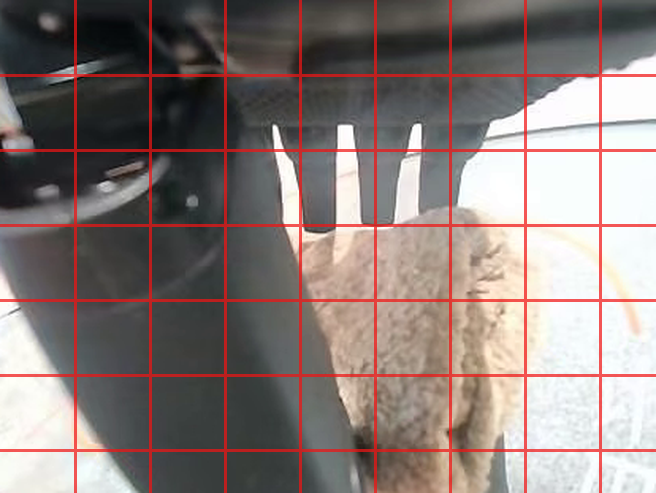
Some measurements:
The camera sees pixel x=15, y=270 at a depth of 5.4 cm.
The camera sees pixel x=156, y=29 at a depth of 5.3 cm.
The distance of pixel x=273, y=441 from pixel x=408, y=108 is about 5.3 cm.
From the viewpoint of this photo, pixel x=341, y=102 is 6.9 cm away.
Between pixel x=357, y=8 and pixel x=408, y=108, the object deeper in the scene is pixel x=408, y=108.
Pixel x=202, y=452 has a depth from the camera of 6.8 cm.
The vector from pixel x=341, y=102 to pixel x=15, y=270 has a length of 4.6 cm.
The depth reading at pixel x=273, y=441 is 6.9 cm.
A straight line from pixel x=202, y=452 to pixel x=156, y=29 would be 5.5 cm long.
